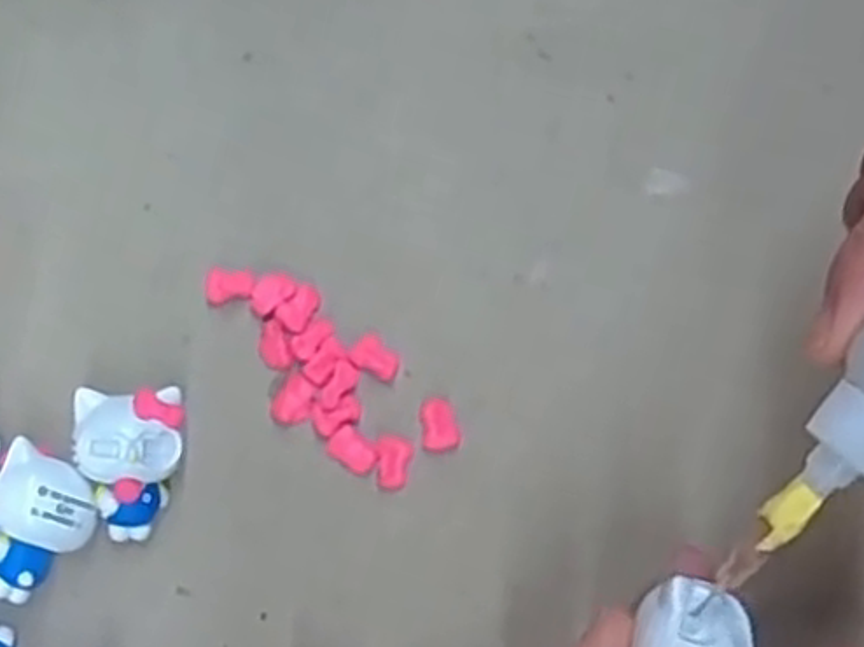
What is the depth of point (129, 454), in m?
0.261
